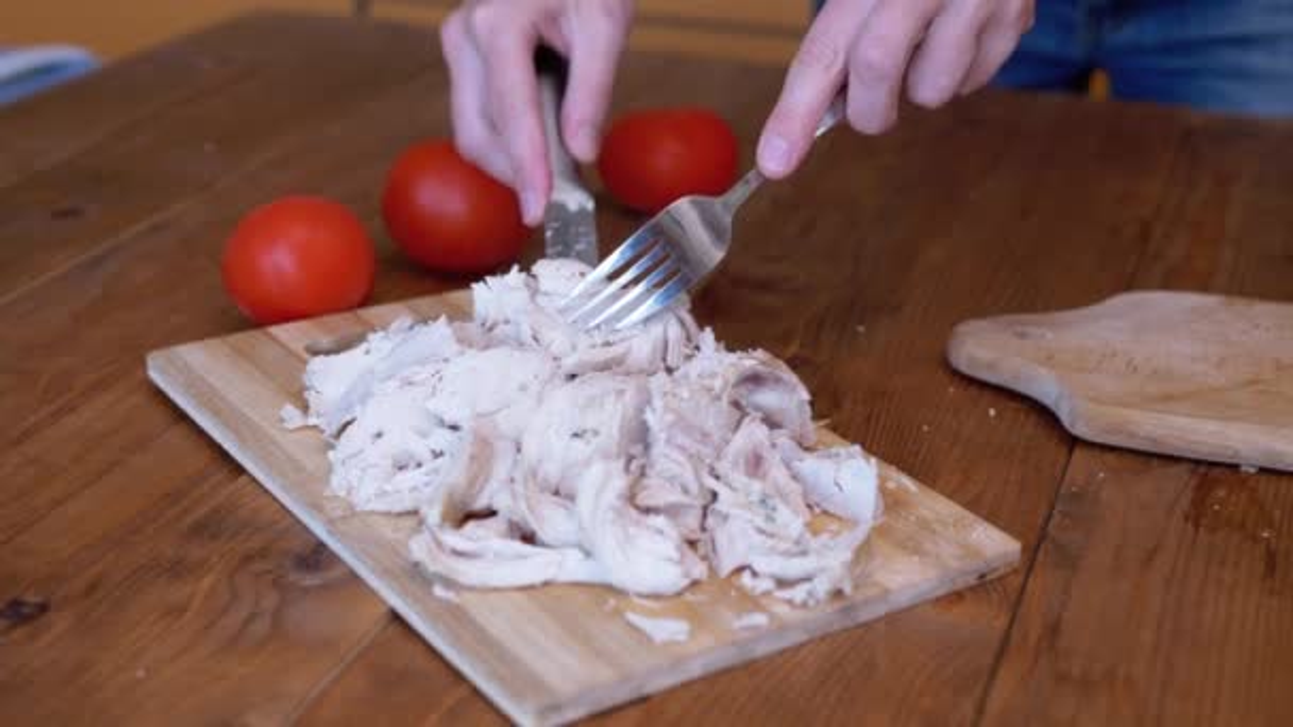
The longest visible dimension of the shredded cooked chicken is 21.8 cm.
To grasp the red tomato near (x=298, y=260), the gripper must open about 6.6 cm.
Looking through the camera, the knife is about 102.8 cm away.
